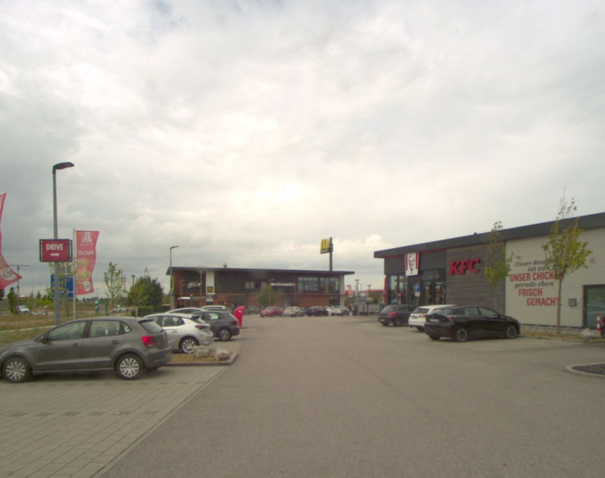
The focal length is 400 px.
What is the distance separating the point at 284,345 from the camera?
651 inches

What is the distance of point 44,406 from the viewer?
6839 mm

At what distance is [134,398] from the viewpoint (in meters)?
7.32

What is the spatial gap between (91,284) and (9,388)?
1724 centimetres

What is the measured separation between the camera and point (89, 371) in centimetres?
848

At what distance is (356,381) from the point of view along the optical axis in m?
8.50

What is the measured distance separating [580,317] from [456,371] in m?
15.7

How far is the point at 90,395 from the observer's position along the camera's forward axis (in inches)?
303

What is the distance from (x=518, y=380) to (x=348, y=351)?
6.56m

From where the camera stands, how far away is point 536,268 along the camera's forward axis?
23.5m

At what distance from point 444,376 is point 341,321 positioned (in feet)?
81.0

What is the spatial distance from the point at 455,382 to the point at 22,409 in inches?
327

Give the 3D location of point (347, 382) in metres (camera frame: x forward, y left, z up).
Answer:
(8.34, -1.01, -3.14)

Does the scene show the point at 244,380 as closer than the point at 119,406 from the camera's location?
No

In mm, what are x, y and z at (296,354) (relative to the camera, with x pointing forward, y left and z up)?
(13646, 194, -4073)

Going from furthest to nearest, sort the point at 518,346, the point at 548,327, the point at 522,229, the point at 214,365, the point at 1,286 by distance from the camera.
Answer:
the point at 522,229
the point at 548,327
the point at 1,286
the point at 518,346
the point at 214,365

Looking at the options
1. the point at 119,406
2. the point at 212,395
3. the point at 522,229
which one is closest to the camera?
the point at 119,406

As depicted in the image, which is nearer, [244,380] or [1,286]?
[244,380]

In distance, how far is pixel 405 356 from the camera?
12.3 meters

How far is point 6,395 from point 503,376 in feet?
34.9

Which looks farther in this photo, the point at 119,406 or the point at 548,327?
the point at 548,327

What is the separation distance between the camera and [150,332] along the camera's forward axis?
32.4 feet

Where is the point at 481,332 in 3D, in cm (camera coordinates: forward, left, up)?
(1595, -738, -385)
